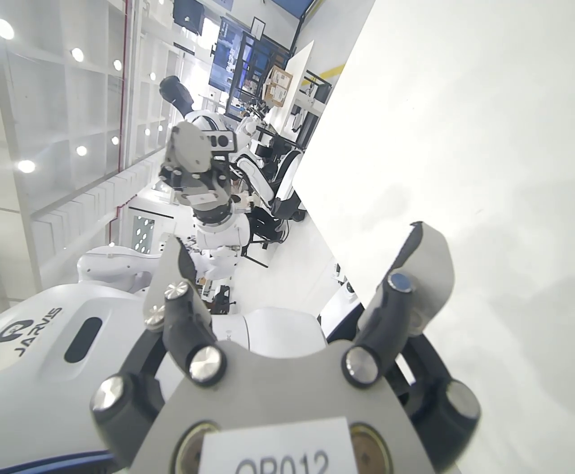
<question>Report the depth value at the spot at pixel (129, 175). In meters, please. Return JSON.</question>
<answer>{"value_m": 4.72}</answer>
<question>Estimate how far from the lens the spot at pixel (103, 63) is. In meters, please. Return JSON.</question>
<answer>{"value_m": 4.01}</answer>
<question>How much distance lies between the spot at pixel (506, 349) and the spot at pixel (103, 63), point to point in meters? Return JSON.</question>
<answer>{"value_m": 6.49}</answer>
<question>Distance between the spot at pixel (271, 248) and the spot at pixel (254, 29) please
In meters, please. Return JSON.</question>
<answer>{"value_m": 3.93}</answer>
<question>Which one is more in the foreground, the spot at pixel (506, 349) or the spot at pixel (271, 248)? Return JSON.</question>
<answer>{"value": "spot at pixel (506, 349)"}</answer>
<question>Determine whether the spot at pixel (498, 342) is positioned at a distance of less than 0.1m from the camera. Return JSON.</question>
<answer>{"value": false}</answer>
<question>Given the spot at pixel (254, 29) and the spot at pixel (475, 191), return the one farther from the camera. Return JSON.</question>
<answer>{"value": "spot at pixel (254, 29)"}</answer>
